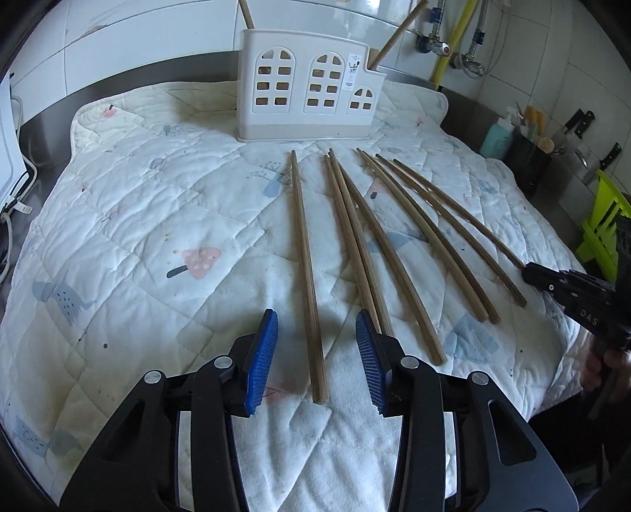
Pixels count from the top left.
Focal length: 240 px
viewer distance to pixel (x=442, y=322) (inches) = 5.6
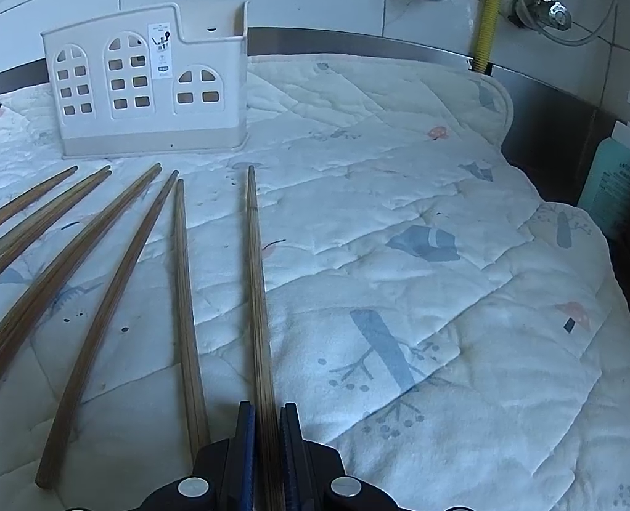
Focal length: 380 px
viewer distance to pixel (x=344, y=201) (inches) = 10.2
